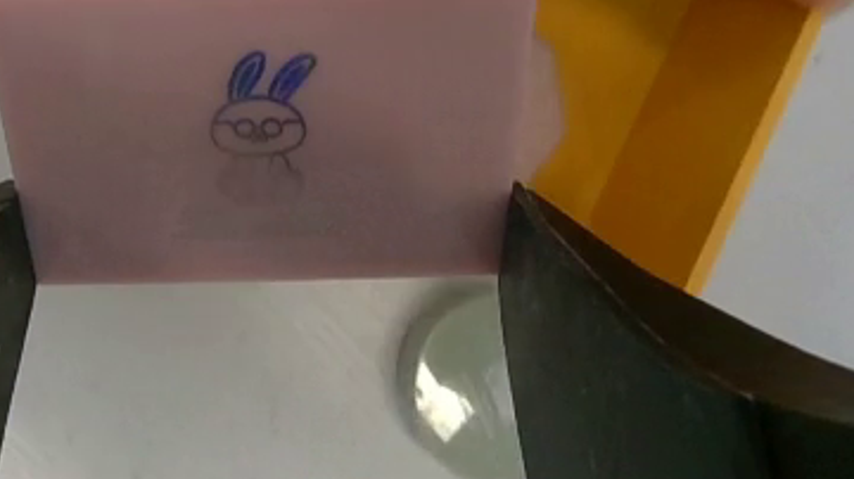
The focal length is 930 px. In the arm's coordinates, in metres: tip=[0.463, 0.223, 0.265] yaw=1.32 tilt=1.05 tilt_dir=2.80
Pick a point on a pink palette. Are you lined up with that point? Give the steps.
Pink palette: pixel (262, 115)
Going straight down, the gripper lands at: (269, 205)
Error right in the picture ≈ -0.003 m
Error up in the picture ≈ 0.012 m
Picture right, in the arm's axes = (cos(yaw), sin(yaw)) = (cos(1.32), sin(1.32)) = (0.248, 0.969)
Picture up, in the arm's axes = (-sin(yaw), cos(yaw)) = (-0.969, 0.248)
Move = error right · picture right + error up · picture up = -0.003 · (0.248, 0.969) + 0.012 · (-0.969, 0.248) = (-0.012, 0.000) m
New position = tip + move = (0.463, 0.223) + (-0.012, 0.000) = (0.451, 0.223) m
Distance to move = √((-0.012)² + 0.000²) = 0.012 m
Lined up (within 0.02 m)? 0.012 < 0.02, so yes
